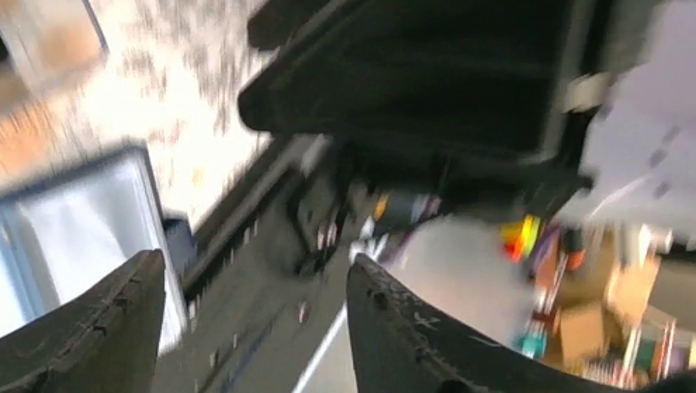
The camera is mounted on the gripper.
closer to camera: pixel [339, 202] or pixel [31, 141]?
Answer:
pixel [31, 141]
I'd like the distance from the camera to pixel [557, 54].
Answer:
5.6 inches
Which object lies further away from the lens, pixel [456, 164] or pixel [362, 10]?
Answer:
pixel [456, 164]
